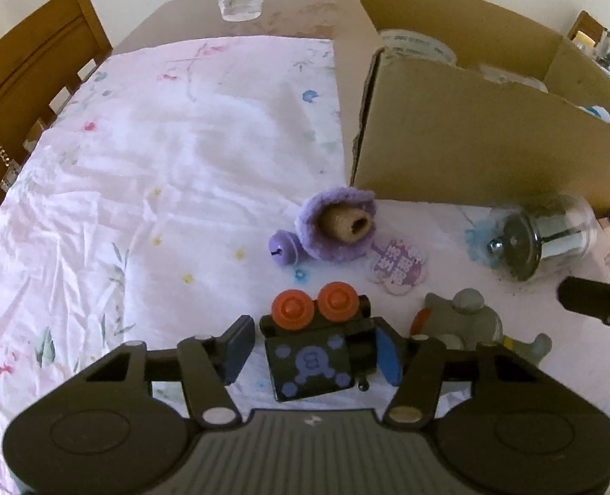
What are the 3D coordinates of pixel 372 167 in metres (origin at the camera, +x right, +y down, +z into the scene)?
(0.040, -0.047, 0.180)

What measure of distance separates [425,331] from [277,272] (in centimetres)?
8.7

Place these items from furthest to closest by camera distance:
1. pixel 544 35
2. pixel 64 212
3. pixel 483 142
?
pixel 544 35 → pixel 64 212 → pixel 483 142

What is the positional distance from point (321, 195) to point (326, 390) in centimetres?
9.4

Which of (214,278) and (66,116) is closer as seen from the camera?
(214,278)

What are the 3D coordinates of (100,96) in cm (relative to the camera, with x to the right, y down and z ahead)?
(-22.8, -16.7, 26.7)

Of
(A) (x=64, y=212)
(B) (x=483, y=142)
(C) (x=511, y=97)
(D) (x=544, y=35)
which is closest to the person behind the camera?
(C) (x=511, y=97)

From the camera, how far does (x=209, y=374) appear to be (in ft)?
0.253

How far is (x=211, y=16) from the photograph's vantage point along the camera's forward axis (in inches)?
15.28

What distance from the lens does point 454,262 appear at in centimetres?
18.5

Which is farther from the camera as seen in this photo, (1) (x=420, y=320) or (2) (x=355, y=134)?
(2) (x=355, y=134)

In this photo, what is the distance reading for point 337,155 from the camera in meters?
0.226

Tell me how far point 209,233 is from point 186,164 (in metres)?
0.065

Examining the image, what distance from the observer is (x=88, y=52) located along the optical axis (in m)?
0.364

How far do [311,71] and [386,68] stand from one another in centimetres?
19.3

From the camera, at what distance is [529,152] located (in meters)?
0.149

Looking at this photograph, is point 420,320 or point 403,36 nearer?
point 420,320

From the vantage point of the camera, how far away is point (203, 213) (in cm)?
19.5

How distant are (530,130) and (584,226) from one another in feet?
0.315

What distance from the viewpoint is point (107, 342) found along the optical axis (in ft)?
0.496

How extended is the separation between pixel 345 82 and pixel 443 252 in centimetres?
14.0

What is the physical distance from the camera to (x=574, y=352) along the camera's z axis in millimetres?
152

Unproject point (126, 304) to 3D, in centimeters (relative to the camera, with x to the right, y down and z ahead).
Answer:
(-10.5, 3.3, 16.3)
